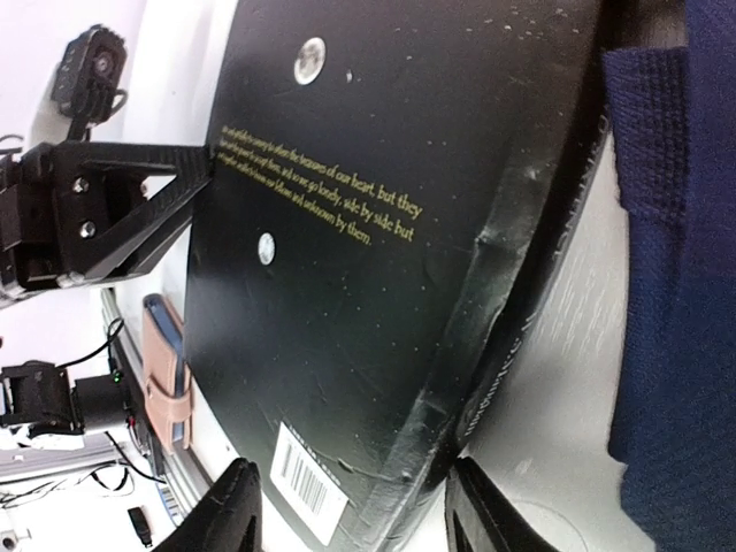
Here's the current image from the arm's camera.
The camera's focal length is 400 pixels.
So how far away from us is the point at (286, 175) in this picture? Tell me briefly.
The depth is 11.2 cm.
camera distance: the point at (466, 35) less than the point at (308, 17)?
Yes
How far are the point at (466, 35) and the point at (643, 347) from each other? Tell me briefly.
Just about 7.1 cm.
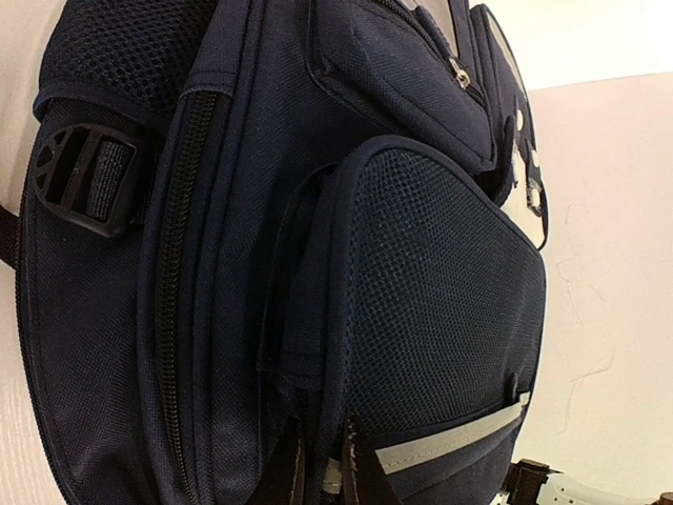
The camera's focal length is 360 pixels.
So how far away from us is the point at (323, 208) in this picture? Tell me briefly.
The depth is 9.7 cm.
camera distance: the point at (537, 321) less than the point at (544, 46)?
Yes
How far are the point at (537, 321) and the point at (544, 46) from each other? Tell me briefly.
Just about 60.2 cm.
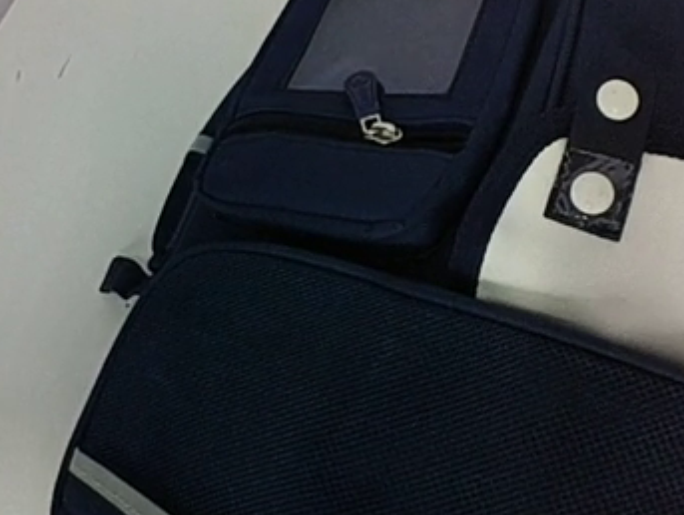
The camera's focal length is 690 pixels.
So how far away from us is the point at (647, 52) in this picture? Tell me briefly.
The depth is 22.0 cm.
camera distance: the point at (270, 494) less than the point at (2, 126)?
Yes
How far are the point at (36, 34) and the point at (12, 480) from each other? Tell me briefly.
Just about 42.8 cm.
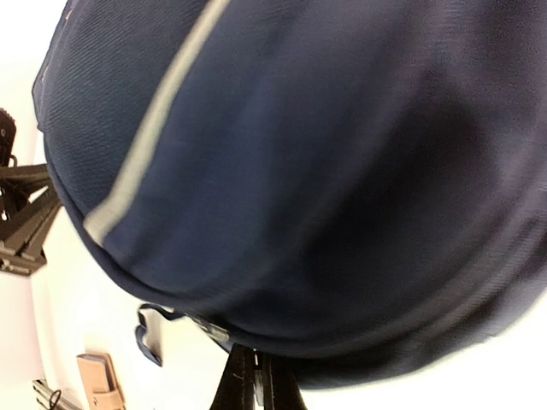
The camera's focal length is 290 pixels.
So how far away from us is the point at (97, 298) in this picture? Tell me briefly.
The depth is 29.9 cm.
camera distance: the point at (38, 278) less than the point at (31, 61)?
Yes
How far are the point at (65, 359) and the point at (97, 298) from each other? Tell me briefly.
Just about 17.9 cm.
